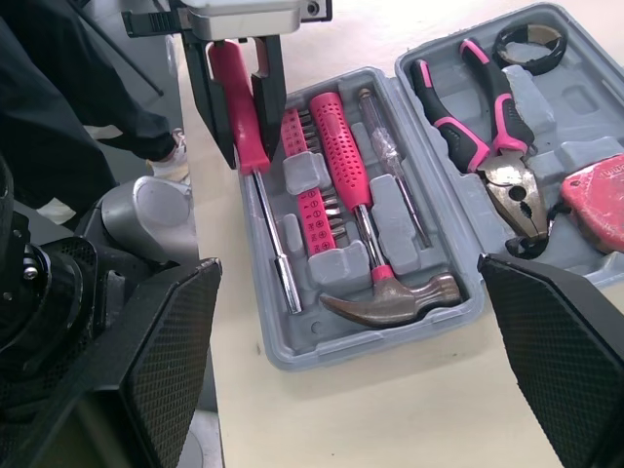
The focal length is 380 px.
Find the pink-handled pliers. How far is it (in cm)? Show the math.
Location: (508, 177)
Endpoints: (454, 162), (527, 127)
Size in pixels = sqrt((527 - 454)^2 + (162 - 127)^2) = 81 px
Actual size ≈ 4.7 cm
Distance = focal length * actual size / size in pixels = 380 * 4.7 / 81 = 22.0 cm
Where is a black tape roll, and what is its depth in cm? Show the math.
Location: (542, 34)
Endpoints: (495, 40), (562, 54)
Size in pixels = sqrt((562 - 495)^2 + (54 - 40)^2) = 68 px
Actual size ≈ 4.3 cm
Distance = focal length * actual size / size in pixels = 380 * 4.3 / 68 = 24.0 cm
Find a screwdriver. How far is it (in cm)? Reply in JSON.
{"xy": [384, 145], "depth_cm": 24.7}
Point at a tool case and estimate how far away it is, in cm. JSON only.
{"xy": [583, 90], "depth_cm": 24.0}
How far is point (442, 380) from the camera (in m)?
0.19
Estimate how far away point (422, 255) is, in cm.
21.3
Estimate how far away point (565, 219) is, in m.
0.21
